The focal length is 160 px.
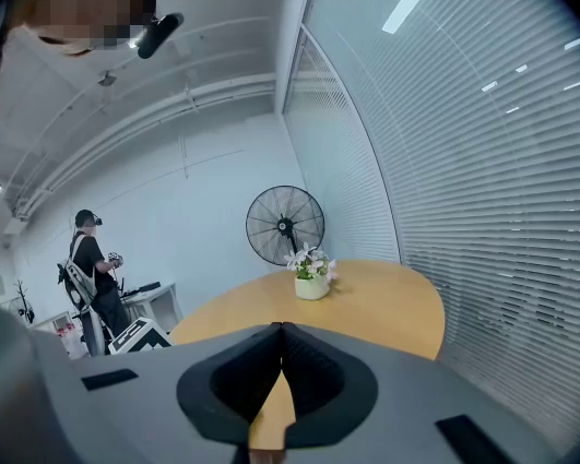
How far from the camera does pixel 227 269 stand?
6.212 feet

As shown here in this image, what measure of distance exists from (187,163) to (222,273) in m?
1.515

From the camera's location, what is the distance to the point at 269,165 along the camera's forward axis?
2023 millimetres

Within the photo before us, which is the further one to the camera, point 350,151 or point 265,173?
point 265,173

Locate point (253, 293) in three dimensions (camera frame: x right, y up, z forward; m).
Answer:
(-0.181, -0.310, 0.786)

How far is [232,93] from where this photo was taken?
1.595 m

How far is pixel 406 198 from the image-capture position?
0.628m

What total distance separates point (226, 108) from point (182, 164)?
103.4 centimetres

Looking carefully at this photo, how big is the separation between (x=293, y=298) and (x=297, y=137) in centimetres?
161.7

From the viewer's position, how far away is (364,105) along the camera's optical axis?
671mm

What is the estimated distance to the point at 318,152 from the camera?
1.295 metres

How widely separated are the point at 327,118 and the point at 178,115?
1.803 m

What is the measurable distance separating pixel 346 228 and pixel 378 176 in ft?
1.664

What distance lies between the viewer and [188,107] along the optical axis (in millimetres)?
1497

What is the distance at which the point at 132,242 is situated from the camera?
167.1cm

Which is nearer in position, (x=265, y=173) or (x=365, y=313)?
(x=365, y=313)

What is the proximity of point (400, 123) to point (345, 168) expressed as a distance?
0.484 m

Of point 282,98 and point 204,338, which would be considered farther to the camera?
point 282,98

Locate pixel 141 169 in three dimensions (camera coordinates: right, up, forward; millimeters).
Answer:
(-2047, 900, 1727)

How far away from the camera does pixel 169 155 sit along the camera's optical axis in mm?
1815

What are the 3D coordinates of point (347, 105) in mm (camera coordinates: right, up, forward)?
(326, 704, 772)

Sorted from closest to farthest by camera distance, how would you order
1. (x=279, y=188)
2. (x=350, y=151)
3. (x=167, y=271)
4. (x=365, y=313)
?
1. (x=365, y=313)
2. (x=350, y=151)
3. (x=279, y=188)
4. (x=167, y=271)

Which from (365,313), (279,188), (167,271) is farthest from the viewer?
(167,271)
